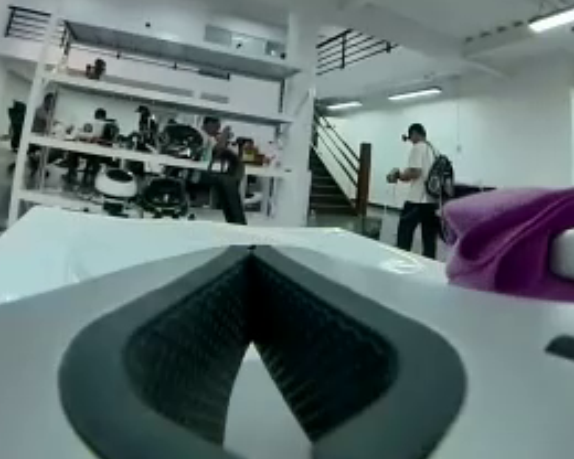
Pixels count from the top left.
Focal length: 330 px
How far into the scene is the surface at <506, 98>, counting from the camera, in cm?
About 445.8 centimetres.
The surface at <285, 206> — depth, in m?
That's 2.848 metres.
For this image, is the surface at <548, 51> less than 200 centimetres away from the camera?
no
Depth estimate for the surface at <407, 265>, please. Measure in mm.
The camera is 385 millimetres from the surface at <407, 265>.
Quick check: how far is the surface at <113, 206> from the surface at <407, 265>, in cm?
Just about 199.7 centimetres.
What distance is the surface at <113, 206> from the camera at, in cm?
I'd say 197.3 centimetres.
